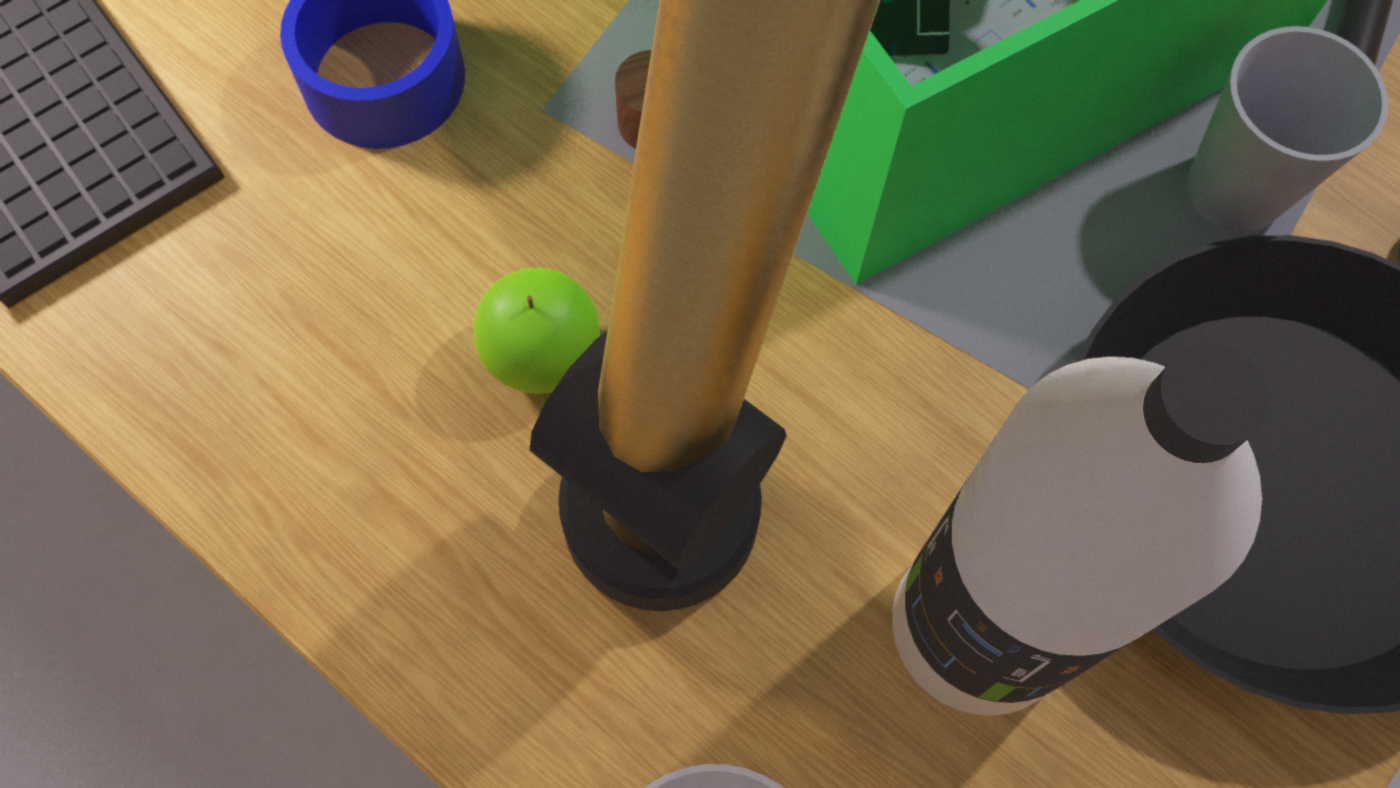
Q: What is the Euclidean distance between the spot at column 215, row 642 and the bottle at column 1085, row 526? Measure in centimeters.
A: 114.0 centimetres
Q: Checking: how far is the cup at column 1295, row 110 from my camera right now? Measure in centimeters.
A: About 73.2 centimetres from the camera.
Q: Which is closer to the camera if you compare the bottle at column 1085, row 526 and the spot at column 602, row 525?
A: the bottle at column 1085, row 526
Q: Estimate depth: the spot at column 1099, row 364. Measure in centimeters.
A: It's about 46.0 centimetres away.
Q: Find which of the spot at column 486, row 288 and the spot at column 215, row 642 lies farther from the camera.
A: The spot at column 215, row 642 is more distant.
